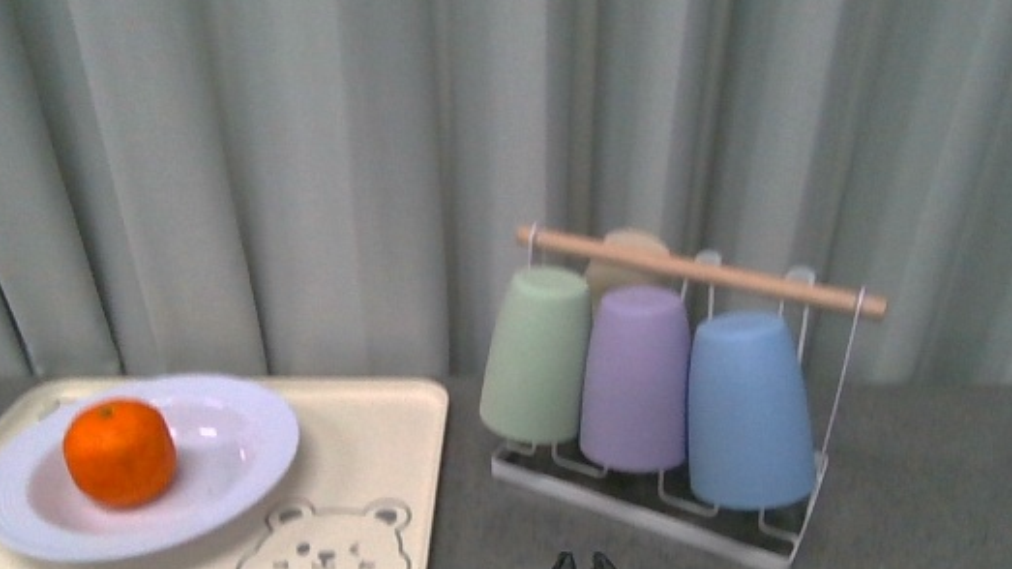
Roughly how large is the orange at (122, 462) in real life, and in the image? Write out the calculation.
Actual span ≈ 7.9 cm
Edges: (102, 401), (136, 504)
Span in pixels = √((136 − 102)² + (504 − 401)²) = 108 px
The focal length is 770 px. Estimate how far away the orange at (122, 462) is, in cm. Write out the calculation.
Distance = focal length × actual span / span in pixels = 770 × 7.9 / 108 = 56.3 cm
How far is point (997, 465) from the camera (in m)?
0.619
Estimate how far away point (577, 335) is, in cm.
52.0
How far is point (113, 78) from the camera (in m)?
0.581
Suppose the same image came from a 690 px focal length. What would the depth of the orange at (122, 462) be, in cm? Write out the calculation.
Distance = focal length × actual span / span in pixels = 690 × 7.9 / 108 = 50.5 cm
